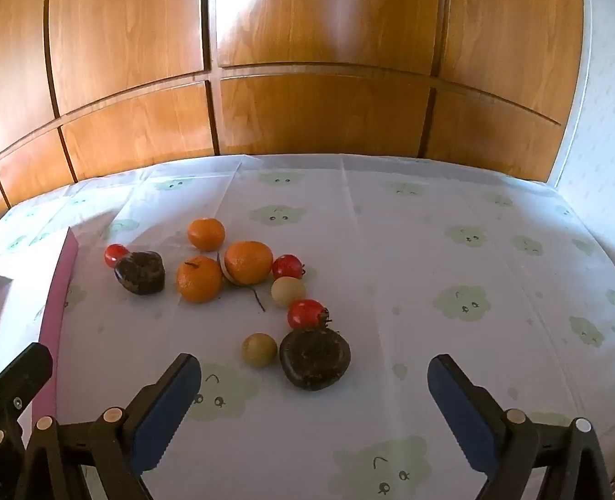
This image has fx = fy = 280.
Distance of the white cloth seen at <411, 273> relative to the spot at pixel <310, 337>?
132 mm.
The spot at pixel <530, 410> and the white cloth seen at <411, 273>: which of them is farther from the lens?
The white cloth seen at <411, 273>.
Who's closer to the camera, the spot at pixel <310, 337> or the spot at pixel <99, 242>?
The spot at pixel <310, 337>.
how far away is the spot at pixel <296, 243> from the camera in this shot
286 mm.
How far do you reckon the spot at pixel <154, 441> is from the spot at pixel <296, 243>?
238 mm.
